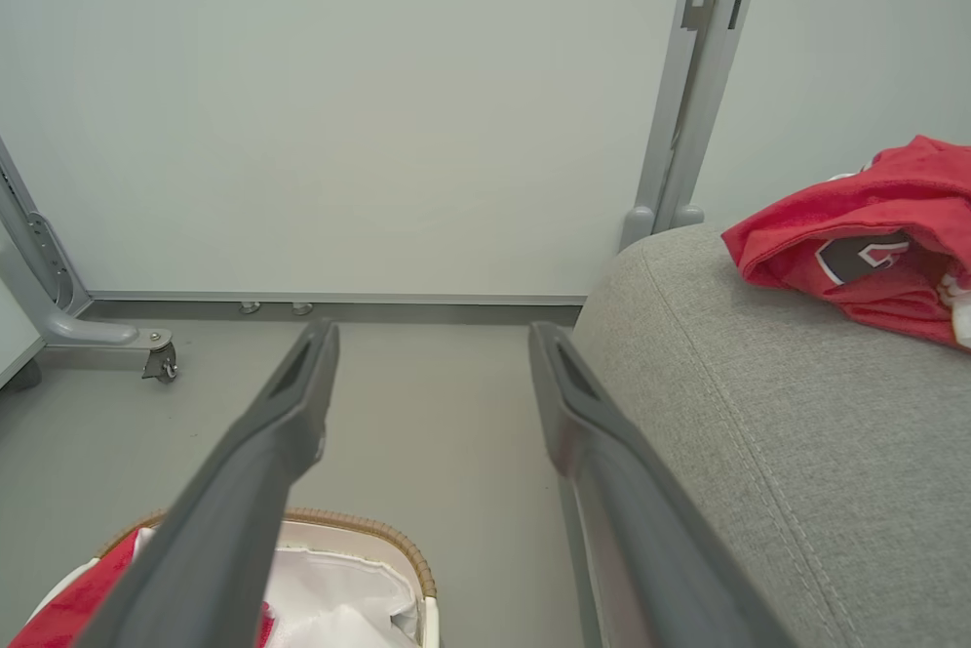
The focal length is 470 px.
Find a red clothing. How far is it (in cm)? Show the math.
Location: (860, 241)
Opposite edges: (864, 322), (906, 145)
Apparent size = √((906 - 864)² + (322 - 145)²) = 182 px
Physical size ≈ 10.5 cm
Depth = focal length · physical size / apparent size = 470 · 10.5 / 182 = 27.1 cm
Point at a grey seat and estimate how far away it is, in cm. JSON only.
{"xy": [842, 434], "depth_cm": 22.9}
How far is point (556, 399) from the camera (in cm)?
8.6
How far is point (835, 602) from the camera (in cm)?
18.6
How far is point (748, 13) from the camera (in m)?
0.53
